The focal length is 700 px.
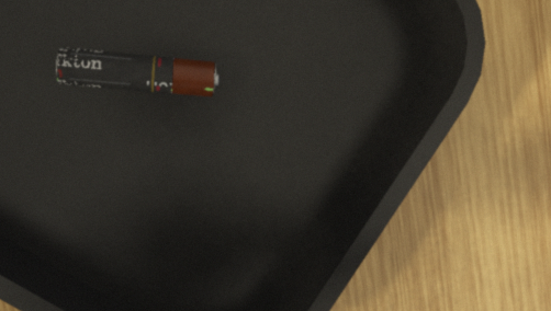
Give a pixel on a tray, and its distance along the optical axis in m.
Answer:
(159, 173), 0.217 m

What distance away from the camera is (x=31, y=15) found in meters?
0.209

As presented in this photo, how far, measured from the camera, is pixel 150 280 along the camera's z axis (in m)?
0.220

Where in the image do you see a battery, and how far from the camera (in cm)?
(135,72), 20.4 cm

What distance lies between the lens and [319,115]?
223 mm

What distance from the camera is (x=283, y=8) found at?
218 mm

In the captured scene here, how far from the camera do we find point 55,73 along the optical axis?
21.1 cm

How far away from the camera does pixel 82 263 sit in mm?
217

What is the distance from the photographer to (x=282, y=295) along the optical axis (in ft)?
0.740

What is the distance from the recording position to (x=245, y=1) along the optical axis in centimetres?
21.6
